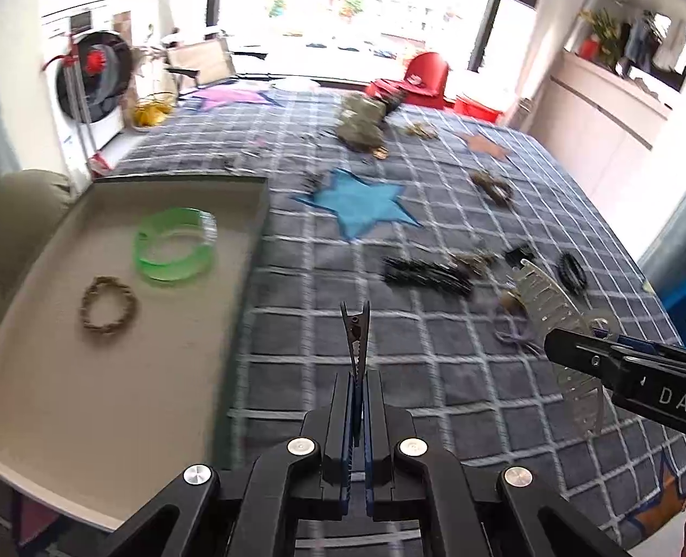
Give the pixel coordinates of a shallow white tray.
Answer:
[58,391]

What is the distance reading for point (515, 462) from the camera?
17.9cm

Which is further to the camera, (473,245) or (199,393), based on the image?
(473,245)

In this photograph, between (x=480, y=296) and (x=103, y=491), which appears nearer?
(x=103, y=491)

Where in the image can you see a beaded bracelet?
[108, 304]

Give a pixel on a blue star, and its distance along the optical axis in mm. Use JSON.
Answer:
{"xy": [359, 204], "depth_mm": 347}

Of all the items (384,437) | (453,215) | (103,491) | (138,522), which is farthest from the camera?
(453,215)

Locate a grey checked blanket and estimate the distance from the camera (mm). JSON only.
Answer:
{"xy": [411, 358], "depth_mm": 229}

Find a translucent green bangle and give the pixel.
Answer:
(176, 246)

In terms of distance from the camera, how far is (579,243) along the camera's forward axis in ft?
1.234

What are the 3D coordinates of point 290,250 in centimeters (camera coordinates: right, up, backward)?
(-4.5, 2.4, -28.6)

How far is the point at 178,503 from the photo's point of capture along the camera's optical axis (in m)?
0.051

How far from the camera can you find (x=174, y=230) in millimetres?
281

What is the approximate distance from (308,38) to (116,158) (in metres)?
1.407

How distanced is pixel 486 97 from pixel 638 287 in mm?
1897

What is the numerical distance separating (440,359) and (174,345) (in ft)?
0.624

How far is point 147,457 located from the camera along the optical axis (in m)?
0.155

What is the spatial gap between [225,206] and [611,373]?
1.053 feet

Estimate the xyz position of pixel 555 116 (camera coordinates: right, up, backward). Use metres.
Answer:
(1.339, 1.067, -1.650)

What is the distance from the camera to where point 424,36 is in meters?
1.784

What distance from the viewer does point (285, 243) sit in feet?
0.957

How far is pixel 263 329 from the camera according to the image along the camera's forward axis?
230 mm
